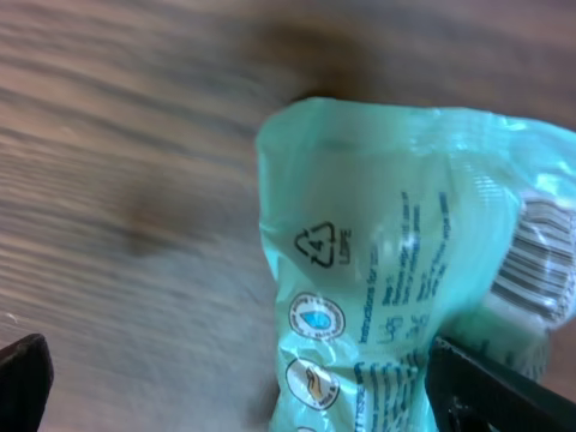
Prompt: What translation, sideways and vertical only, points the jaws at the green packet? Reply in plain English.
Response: Move 46 mm right and 35 mm up to align with the green packet.

